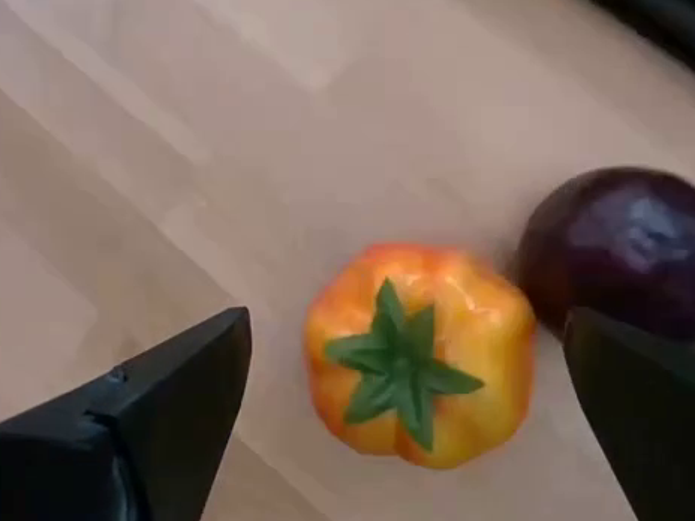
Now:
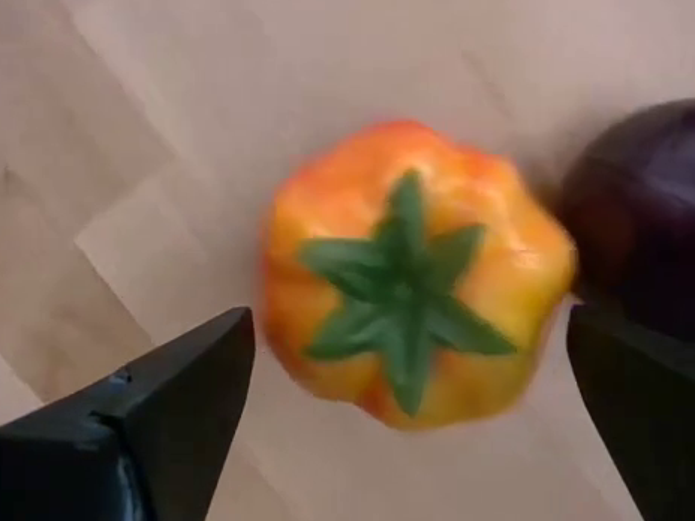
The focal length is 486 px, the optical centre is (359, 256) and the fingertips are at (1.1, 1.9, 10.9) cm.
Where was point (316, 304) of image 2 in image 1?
[345, 384]
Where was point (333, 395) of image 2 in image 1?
[374, 450]
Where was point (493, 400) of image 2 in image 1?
[488, 426]
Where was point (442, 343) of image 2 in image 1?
[436, 392]
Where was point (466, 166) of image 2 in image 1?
[426, 265]
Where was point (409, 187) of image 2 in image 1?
[387, 291]
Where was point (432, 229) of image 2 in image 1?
[407, 315]
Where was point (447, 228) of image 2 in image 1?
[416, 312]
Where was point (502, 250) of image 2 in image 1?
[464, 316]
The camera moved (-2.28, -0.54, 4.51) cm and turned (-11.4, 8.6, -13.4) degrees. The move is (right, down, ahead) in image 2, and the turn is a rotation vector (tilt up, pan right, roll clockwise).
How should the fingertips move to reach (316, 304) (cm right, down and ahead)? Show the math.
Match in image 1: (345, 384)
Lens distortion: small
With the camera's turn undone = (345, 384) rotated by (11.4, -8.6, 13.4) degrees = (255, 272)
Disparity in x = 255 − 316 = -61 px
Pixels from centre = 255 − 359 = -104 px
Depth = (focal length × move right − pixels from centre × move ahead) / disparity = (486 × (-2.28) − (-104) × 4.51) / (-61) = (-1108.08 − (-469.04)) / (-61) = -639.04 / (-61) = 10.5 cm
Right of the camera = (x − centre x) × depth / focal length = (316 − 359) × 10.5 / 486 = -0.9 cm
Down from the camera = (y − centre y) × depth / focal length = (304 − 256) × 10.5 / 486 = 1.0 cm
Offset = (right, down, depth) − fingertips = (-0.9, 1.0, 10.5) − (1.1, 1.9, 10.9) = (-2.0, -0.9, -0.4) cm
If I closed now, would that point be between the fingertips? yes
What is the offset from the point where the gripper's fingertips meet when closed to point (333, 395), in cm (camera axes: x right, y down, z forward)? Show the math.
Match in image 1: (374, 450)
Lens distortion: small
With the camera's turn undone = (374, 450) rotated by (11.4, -8.6, 13.4) degrees = (270, 337)
Disparity in x = 270 − 333 = -63 px
Pixels from centre = 270 − 359 = -89 px
Depth = (focal length × move right − pixels from centre × move ahead) / disparity = (486 × (-2.28) − (-89) × 4.51) / (-63) = (-1108.08 − (-401.39)) / (-63) = -706.69 / (-63) = 11.2 cm
Right of the camera = (x − centre x) × depth / focal length = (333 − 359) × 11.2 / 486 = -0.6 cm
Down from the camera = (y − centre y) × depth / focal length = (395 − 256) × 11.2 / 486 = 3.2 cm
Offset = (right, down, depth) − fingertips = (-0.6, 3.2, 11.2) − (1.1, 1.9, 10.9) = (-1.7, 1.3, 0.3) cm
If I closed now, would that point be between the fingertips? maybe
